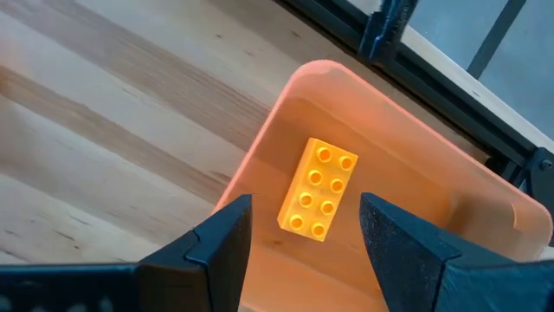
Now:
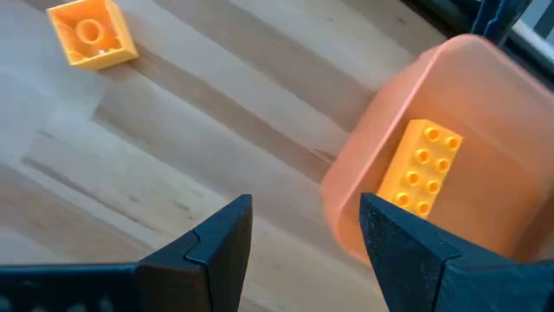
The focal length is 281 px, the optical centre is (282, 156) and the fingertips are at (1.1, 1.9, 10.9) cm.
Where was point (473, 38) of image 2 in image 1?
[331, 64]
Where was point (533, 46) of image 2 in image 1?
[426, 59]
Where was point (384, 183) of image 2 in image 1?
[284, 204]
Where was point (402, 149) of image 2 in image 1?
[300, 169]
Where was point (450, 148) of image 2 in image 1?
[343, 168]
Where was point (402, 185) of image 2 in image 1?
[296, 207]
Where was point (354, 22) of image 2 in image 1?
[246, 39]
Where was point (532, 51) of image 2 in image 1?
[425, 65]
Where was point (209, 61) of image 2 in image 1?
[83, 82]
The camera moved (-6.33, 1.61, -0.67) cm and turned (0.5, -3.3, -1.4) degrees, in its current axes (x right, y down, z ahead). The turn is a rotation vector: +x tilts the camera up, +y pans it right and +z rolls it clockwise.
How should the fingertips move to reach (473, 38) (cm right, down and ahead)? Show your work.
Same point in image 1: (331, 64)
Lens distortion: small
Corrected for the turn = (331, 64) rotated by (-0.5, 3.3, 1.4) degrees = (350, 67)
Shift in x = 350 − 473 = -123 px
Pixels from centre = 350 − 282 = 68 px
Depth = (focal length × move right − pixels from centre × move ahead) / shift = (281 × (-6.33) − 68 × (-0.67)) / (-123) = (-1778.73 − (-45.56)) / (-123) = -1733.17 / (-123) = 14.1 cm
Right of the camera = (x − centre x) × depth / focal length = (473 − 282) × 14.1 / 281 = 9.6 cm
Down from the camera = (y − centre y) × depth / focal length = (38 − 156) × 14.1 / 281 = -5.9 cm
From the fingertips = (right, down, depth) − fingertips = (9.6, -5.9, 14.1) − (1.1, 1.9, 10.9) = (8.5, -7.8, 3.2) cm
Between the fingers? no
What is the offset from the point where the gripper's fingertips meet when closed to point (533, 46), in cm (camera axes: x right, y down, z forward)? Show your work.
Same point in image 1: (426, 59)
Lens distortion: small
Corrected for the turn = (426, 59) rotated by (-0.5, 3.3, 1.4) degrees = (449, 62)
Shift in x = 449 − 533 = -84 px
Pixels from centre = 449 − 282 = 167 px
Depth = (focal length × move right − pixels from centre × move ahead) / shift = (281 × (-6.33) − 167 × (-0.67)) / (-84) = (-1778.73 − (-111.89)) / (-84) = -1666.84 / (-84) = 19.8 cm
Right of the camera ≈ 17.9 cm
Down from the camera ≈ -7.8 cm
From the fingertips = (right, down, depth) − fingertips = (17.9, -7.8, 19.8) − (1.1, 1.9, 10.9) = (16.8, -9.7, 8.9) cm
Between the fingers? no
